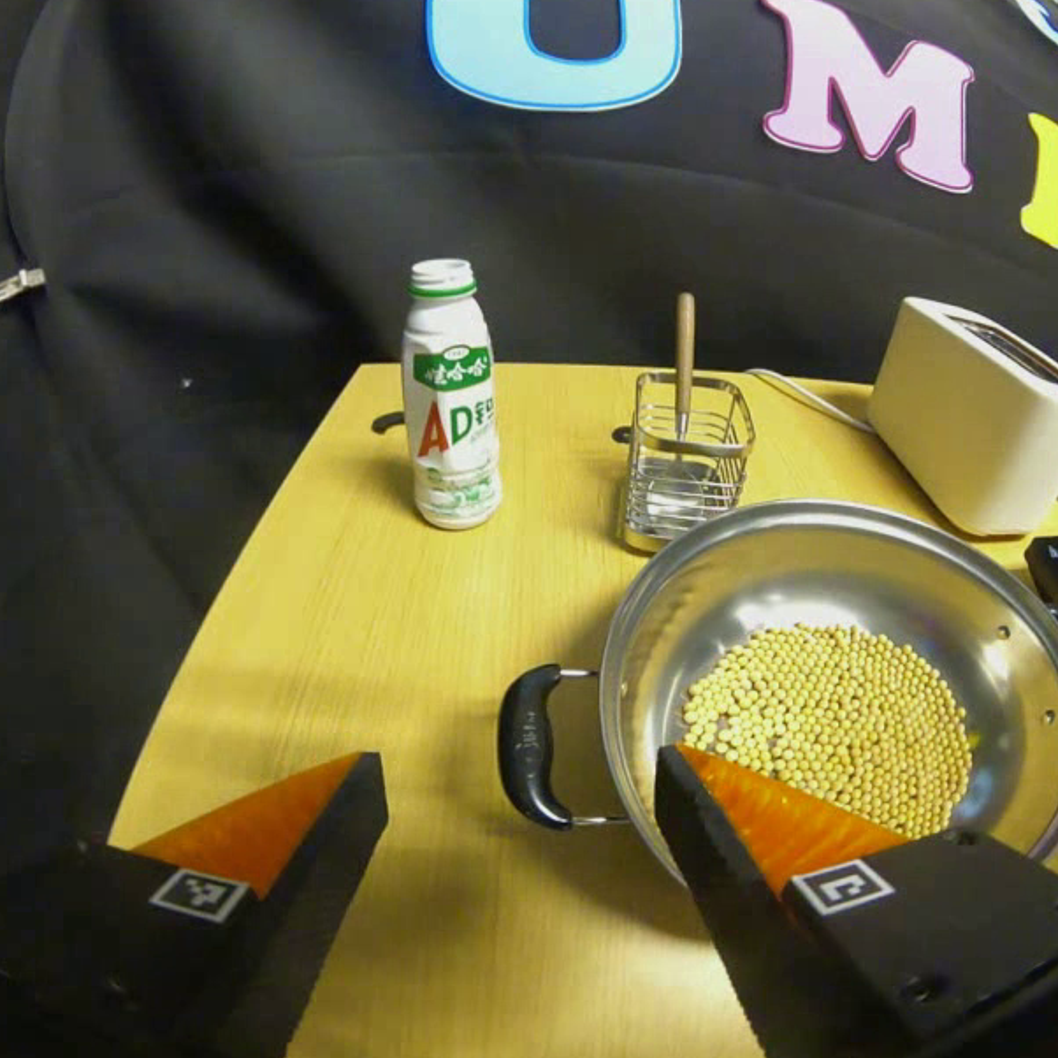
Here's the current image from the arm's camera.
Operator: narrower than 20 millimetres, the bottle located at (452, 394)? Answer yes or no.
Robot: no
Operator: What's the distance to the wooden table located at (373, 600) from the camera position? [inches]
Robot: 13.4
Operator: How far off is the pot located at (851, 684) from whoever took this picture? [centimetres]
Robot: 26.7
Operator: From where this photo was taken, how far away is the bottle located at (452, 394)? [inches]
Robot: 12.8
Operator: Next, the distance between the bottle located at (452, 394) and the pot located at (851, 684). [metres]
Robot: 0.299
